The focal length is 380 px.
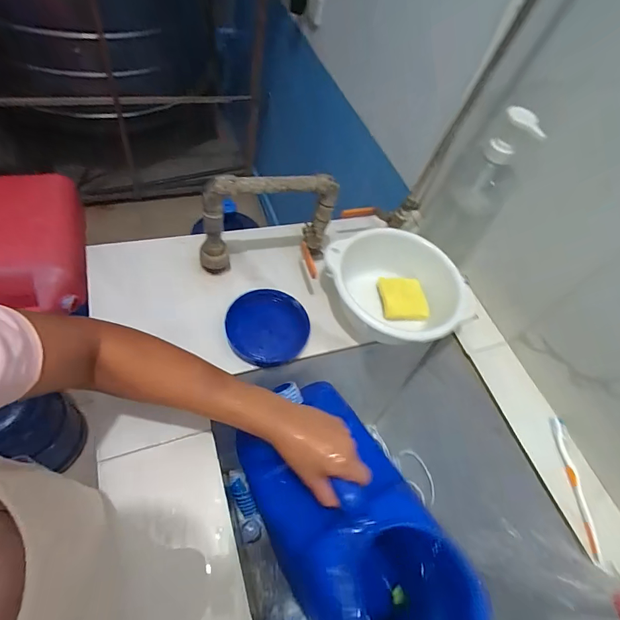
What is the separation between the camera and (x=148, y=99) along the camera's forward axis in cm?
132.9

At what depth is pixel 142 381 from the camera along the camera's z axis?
360 millimetres

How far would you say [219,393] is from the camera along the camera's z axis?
0.392 meters

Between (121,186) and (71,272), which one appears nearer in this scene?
(71,272)

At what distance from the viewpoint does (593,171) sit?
0.420 metres

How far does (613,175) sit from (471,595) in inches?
17.63

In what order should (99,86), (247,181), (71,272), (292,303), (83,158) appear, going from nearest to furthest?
1. (247,181)
2. (292,303)
3. (71,272)
4. (99,86)
5. (83,158)

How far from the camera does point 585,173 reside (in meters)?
0.425

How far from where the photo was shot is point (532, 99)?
1.634 ft

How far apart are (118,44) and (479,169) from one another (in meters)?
1.227

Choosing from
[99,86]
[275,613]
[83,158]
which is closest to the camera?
[275,613]

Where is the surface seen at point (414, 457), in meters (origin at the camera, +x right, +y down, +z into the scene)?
(0.218, 0.308, 0.790)

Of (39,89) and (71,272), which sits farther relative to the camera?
(39,89)

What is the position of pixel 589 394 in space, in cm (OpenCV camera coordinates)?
(38.9, 11.8, 52.6)

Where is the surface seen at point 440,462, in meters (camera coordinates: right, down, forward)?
(0.253, 0.294, 0.731)

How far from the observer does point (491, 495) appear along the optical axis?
0.640m

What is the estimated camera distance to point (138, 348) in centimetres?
37.2

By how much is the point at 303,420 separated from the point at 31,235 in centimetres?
97.9

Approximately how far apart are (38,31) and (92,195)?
1.926 feet

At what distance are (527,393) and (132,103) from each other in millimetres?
1502

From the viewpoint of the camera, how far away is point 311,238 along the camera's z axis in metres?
0.616

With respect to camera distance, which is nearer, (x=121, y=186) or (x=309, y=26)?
(x=309, y=26)

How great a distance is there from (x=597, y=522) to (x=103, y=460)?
64.3 cm
